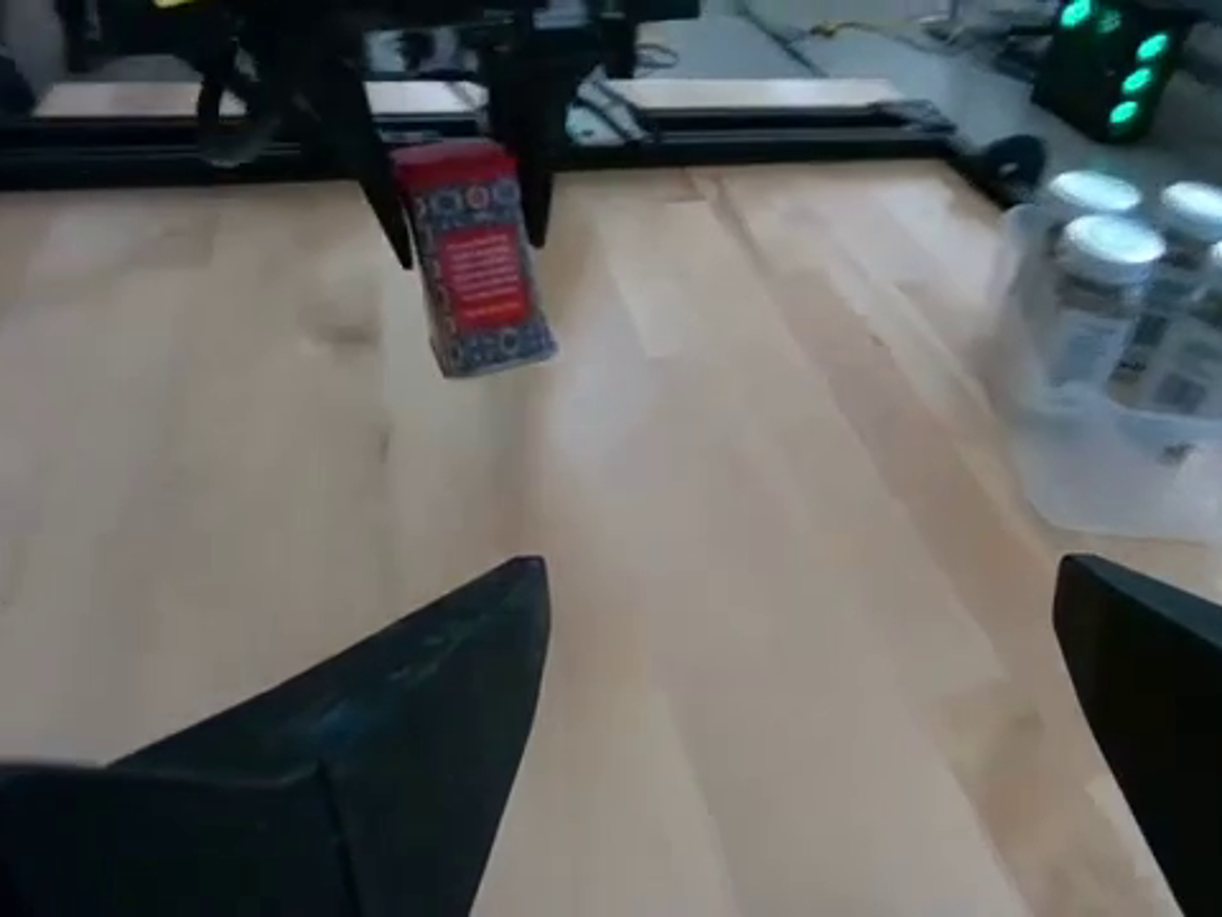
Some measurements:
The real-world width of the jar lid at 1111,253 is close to 4.4 centimetres.
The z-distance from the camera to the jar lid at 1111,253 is 39.6 centimetres.
